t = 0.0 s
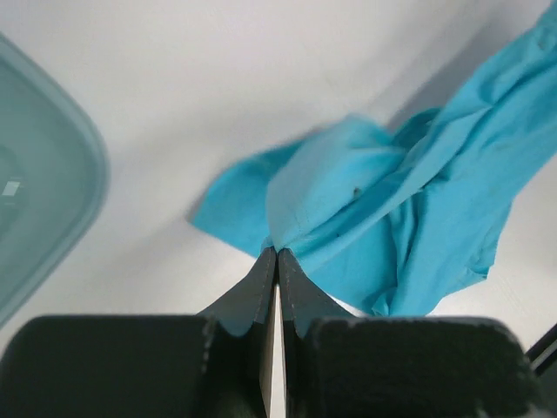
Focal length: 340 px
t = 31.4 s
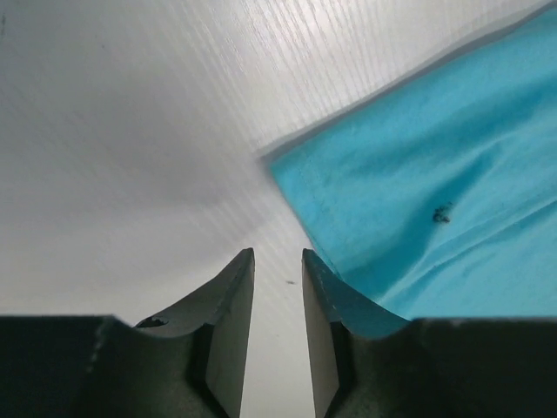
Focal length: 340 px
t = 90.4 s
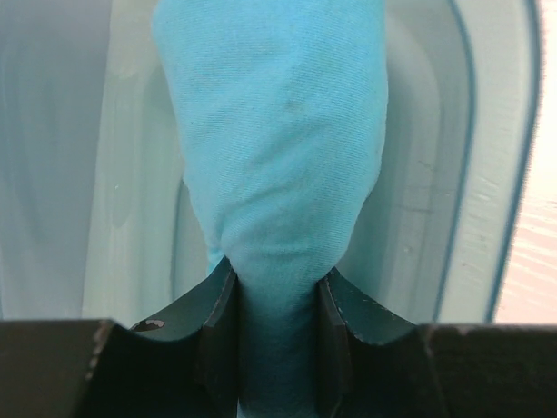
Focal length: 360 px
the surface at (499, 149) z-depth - 14.5 centimeters
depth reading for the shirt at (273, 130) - 10.1 centimeters
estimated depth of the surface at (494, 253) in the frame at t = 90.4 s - 15.1 centimeters
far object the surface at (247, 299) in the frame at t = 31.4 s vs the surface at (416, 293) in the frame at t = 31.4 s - The surface at (416, 293) in the frame at t = 31.4 s
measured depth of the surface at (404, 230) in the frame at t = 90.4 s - 16.6 centimeters
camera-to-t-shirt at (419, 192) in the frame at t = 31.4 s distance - 19.0 centimeters
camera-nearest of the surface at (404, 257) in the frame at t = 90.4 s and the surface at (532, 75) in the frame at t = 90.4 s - The surface at (532, 75) in the frame at t = 90.4 s
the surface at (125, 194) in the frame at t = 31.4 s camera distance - 15.9 centimeters
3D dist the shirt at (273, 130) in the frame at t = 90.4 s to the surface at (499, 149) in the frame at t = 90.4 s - 10.3 centimeters
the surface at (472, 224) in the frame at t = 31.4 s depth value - 21.6 centimeters
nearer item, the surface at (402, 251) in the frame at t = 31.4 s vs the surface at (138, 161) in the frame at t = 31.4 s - The surface at (138, 161) in the frame at t = 31.4 s
